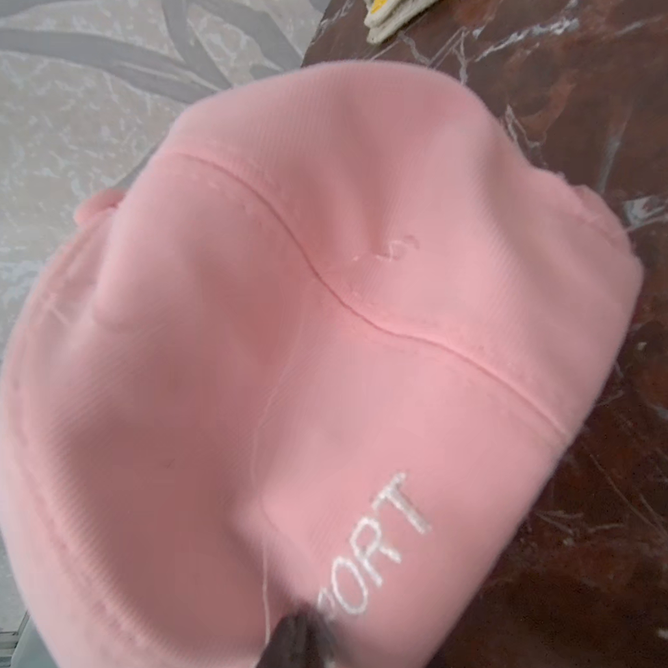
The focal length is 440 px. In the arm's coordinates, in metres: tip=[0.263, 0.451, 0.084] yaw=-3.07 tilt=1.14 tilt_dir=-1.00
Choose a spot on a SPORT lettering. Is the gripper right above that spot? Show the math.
SPORT lettering: pixel (376, 543)
Spot straight below the gripper: (517, 629)
Offset right in the picture ≈ 0.014 m (as if seen from straight overhead; perspective puts the point's pixel left of the landing spot)
Offset up in the picture ≈ 0.015 m
Picture right, in the arm's axes = (cos(yaw), sin(yaw)) = (cos(-3.07), sin(-3.07)) = (-0.997, -0.072)
Picture up, in the arm's axes = (-sin(yaw), cos(yaw)) = (0.072, -0.997)
Move = offset right · picture right + offset up · picture up = 0.014 · (-0.997, -0.072) + 0.015 · (0.072, -0.997) = (-0.013, -0.016) m
New position = tip + move = (0.263, 0.451) + (-0.013, -0.016) = (0.250, 0.435) m
Distance to move = √((-0.013)² + (-0.016)²) = 0.021 m
Lined up (within 0.02 m)? 0.021 ≥ 0.02, so no
